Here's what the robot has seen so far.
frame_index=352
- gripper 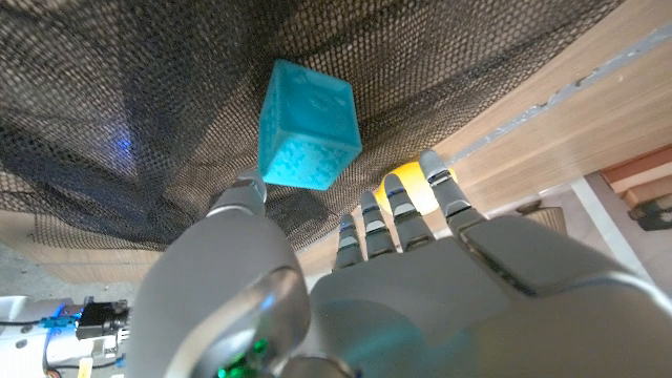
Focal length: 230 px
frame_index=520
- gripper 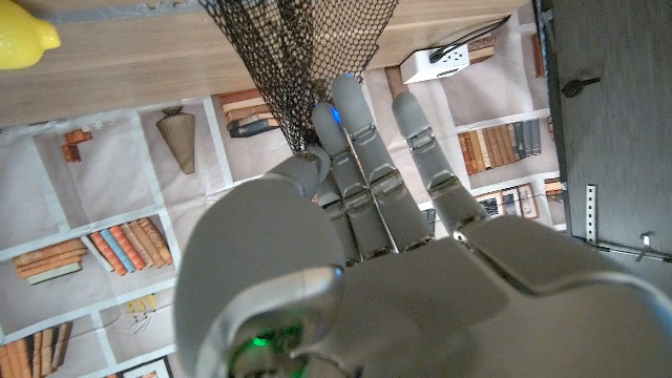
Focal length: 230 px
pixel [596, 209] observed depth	135.2 cm.
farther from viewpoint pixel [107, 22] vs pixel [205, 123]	Pixel [205, 123].
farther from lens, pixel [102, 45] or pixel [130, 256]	Pixel [130, 256].
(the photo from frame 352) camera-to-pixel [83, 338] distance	24.1 cm.
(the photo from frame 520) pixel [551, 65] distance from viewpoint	144.5 cm.
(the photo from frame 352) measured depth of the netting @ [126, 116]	16.2 cm.
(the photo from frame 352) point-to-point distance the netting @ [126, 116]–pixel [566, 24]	29.3 cm.
